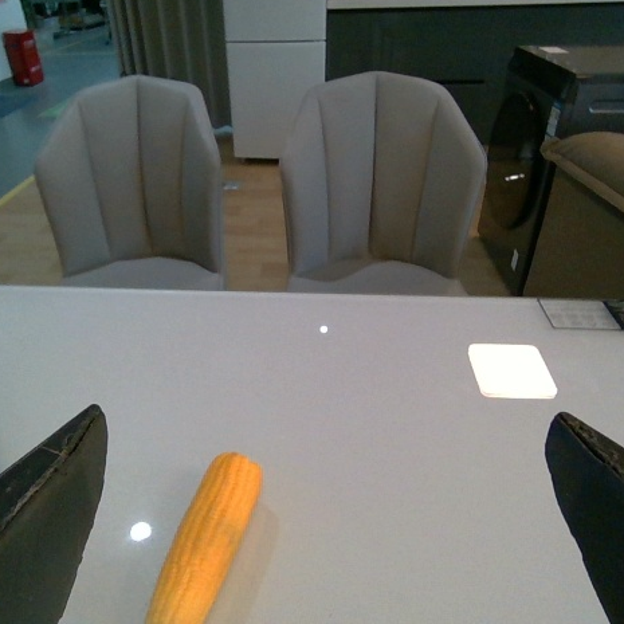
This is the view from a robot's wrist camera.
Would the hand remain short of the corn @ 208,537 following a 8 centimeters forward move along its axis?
yes
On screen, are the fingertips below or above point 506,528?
above
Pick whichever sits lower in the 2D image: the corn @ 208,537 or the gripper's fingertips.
the corn @ 208,537
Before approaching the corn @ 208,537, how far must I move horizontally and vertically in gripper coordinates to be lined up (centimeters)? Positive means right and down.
[-6.5, 28.7]
